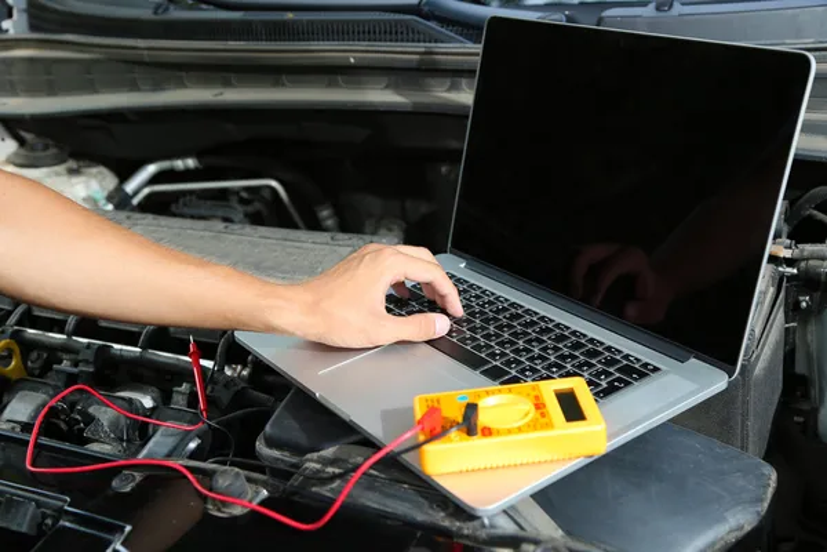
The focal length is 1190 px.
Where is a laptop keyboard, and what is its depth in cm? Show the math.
Position in the image: (524, 342)
Opposite edges: (386, 301), (659, 370)
Size in the image = sqrt((659 - 386)^2 + (370 - 301)^2) = 282 px
True size: about 19.7 cm
Depth = focal length * true size / size in the image = 1190 * 19.7 / 282 = 83.1 cm
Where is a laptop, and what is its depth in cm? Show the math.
Position in the image: (587, 236)
Opposite edges: (381, 443), (765, 50)
Size in the image = sqrt((765 - 381)^2 + (443 - 50)^2) = 549 px
True size: about 37.8 cm
Depth = focal length * true size / size in the image = 1190 * 37.8 / 549 = 81.9 cm
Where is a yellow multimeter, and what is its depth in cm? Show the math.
Position in the image: (513, 427)
Opposite edges: (419, 438), (601, 416)
Size in the image = sqrt((601 - 419)^2 + (438 - 416)^2) = 183 px
True size: about 10.8 cm
Depth = focal length * true size / size in the image = 1190 * 10.8 / 183 = 70.2 cm
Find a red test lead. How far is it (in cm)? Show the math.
Position in the image: (192, 478)
Opposite edges: (35, 432), (432, 428)
Size in the image = sqrt((432 - 35)^2 + (432 - 428)^2) = 397 px
True size: about 23.5 cm
Depth = focal length * true size / size in the image = 1190 * 23.5 / 397 = 70.4 cm
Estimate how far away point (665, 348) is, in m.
0.806
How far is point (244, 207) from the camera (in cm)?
124.3
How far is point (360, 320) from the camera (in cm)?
81.0
